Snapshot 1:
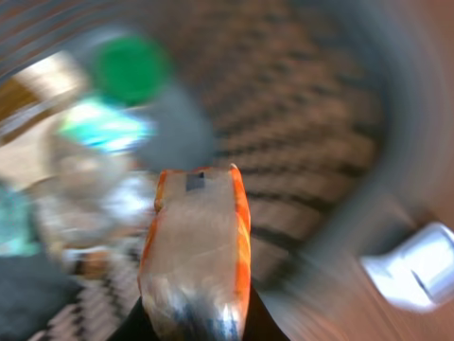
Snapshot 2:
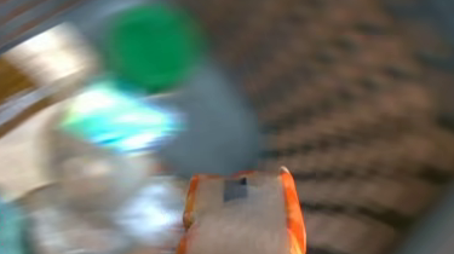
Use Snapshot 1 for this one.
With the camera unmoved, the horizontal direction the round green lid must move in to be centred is right.
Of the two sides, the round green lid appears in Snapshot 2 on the left.
